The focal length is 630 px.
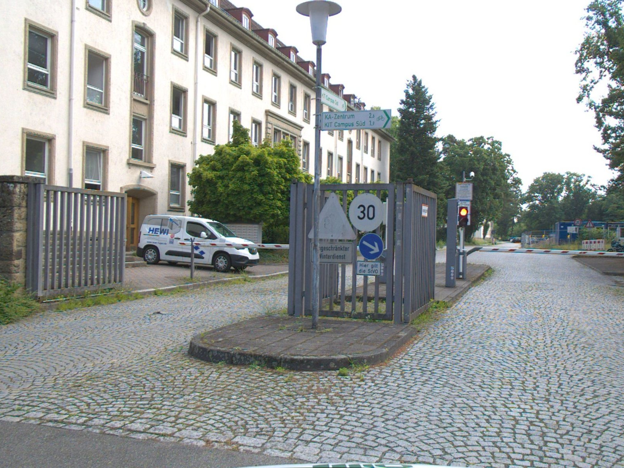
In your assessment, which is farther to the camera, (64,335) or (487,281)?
(487,281)

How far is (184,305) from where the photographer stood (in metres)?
12.8

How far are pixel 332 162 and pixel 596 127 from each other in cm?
2206

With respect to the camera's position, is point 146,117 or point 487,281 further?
point 146,117

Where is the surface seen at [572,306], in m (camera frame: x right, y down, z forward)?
(5.65, 1.50, 13.52)

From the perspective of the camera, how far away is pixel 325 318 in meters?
9.73

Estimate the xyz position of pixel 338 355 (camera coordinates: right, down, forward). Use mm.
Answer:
(297, 1278, 6947)

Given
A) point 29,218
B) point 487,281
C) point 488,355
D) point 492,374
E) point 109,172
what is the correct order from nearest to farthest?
point 492,374 → point 488,355 → point 29,218 → point 487,281 → point 109,172

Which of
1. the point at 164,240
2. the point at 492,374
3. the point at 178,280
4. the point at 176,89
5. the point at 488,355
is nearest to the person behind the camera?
the point at 492,374

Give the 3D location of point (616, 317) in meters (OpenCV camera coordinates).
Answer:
(5.89, 1.54, 12.04)

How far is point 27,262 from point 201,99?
68.2ft

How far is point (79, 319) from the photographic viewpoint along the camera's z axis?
440 inches

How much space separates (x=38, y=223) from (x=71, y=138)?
11.6 metres

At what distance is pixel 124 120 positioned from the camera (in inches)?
1030

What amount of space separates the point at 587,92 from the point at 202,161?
3701 centimetres

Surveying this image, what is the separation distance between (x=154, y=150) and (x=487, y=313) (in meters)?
20.0

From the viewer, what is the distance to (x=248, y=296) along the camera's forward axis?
14.8 m

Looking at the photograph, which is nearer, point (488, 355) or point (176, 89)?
point (488, 355)

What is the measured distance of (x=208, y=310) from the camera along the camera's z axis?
1202 centimetres

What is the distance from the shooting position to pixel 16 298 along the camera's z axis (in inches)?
467

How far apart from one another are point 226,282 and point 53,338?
35.2 feet

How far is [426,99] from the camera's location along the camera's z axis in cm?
6907

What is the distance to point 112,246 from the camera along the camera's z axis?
14.5 metres
